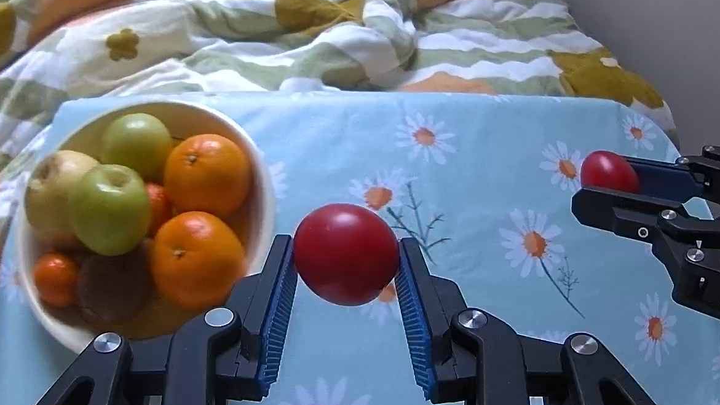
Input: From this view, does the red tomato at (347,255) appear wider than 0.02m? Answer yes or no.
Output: Yes
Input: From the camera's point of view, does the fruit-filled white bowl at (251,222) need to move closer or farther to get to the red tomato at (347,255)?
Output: Closer
